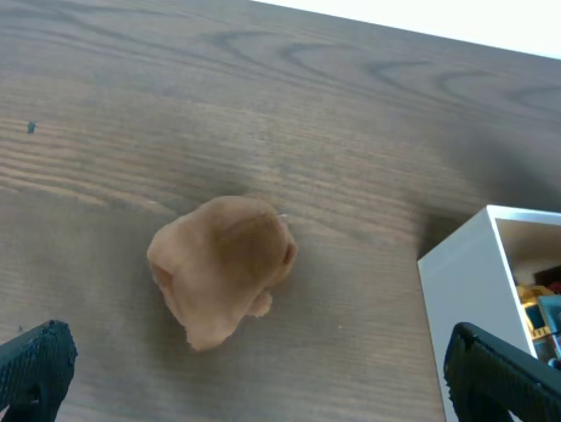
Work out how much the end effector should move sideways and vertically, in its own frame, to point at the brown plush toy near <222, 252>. 0.019 m to the left; 0.068 m down
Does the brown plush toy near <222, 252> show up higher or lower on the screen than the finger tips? higher
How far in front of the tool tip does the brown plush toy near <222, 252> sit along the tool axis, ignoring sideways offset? about 0.145 m
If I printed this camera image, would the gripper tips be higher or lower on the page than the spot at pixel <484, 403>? higher
